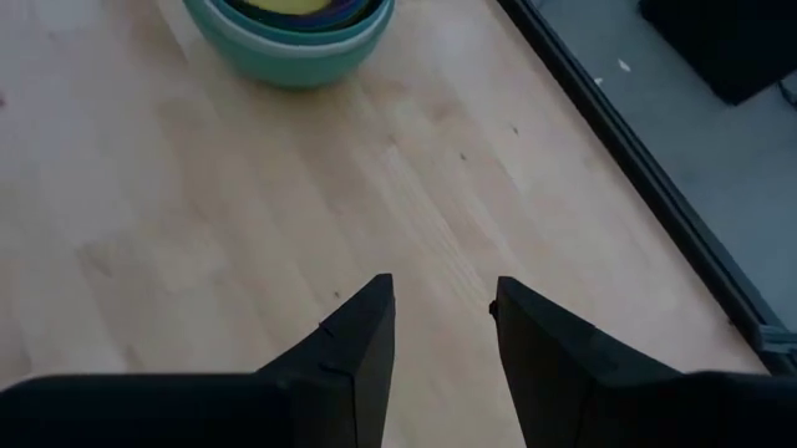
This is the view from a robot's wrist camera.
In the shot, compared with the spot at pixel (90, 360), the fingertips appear higher.
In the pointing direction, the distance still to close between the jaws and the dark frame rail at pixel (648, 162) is 13.0 in.
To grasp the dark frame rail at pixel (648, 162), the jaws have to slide right.
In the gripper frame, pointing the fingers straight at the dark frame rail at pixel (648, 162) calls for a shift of 10.0 in to the right and 1.2 in down.
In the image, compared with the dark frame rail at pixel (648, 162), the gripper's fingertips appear lower.
